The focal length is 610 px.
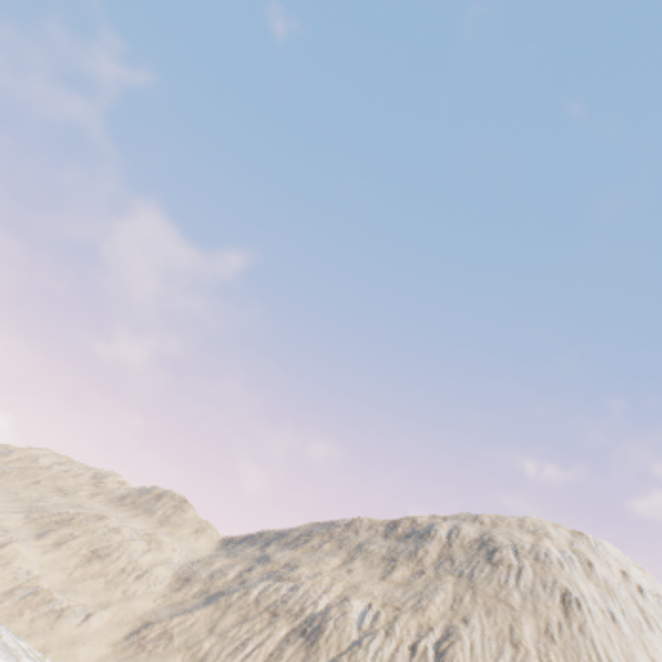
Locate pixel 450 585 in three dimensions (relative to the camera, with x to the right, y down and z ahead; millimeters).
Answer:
(14852, 32696, 75230)

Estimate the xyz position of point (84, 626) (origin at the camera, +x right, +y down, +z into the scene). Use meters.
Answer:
(-25.61, 31.13, 60.10)

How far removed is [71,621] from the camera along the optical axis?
60019 millimetres

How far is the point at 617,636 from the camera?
225 feet

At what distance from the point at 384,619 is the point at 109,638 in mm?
29178

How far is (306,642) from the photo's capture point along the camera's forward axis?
60437mm

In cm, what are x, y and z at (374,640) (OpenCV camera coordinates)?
(431, 3211, 6038)

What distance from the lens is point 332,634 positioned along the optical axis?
61348 mm

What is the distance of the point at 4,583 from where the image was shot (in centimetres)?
6405

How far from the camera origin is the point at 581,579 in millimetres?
79261

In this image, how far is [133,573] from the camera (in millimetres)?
76794

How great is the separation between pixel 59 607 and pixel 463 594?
4637 centimetres

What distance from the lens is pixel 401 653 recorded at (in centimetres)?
5904

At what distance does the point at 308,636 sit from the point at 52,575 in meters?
32.7

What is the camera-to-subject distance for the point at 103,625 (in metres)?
61.9

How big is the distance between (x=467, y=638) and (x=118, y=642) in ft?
119

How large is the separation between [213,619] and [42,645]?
18.1m

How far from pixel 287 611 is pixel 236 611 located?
5886 millimetres
